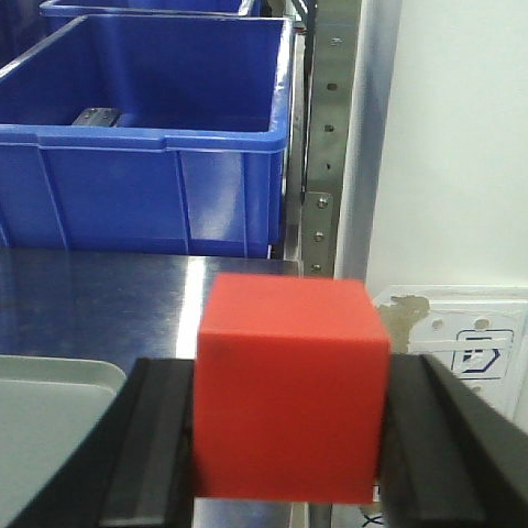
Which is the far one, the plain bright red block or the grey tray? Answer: the grey tray
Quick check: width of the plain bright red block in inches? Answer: 1.3 in
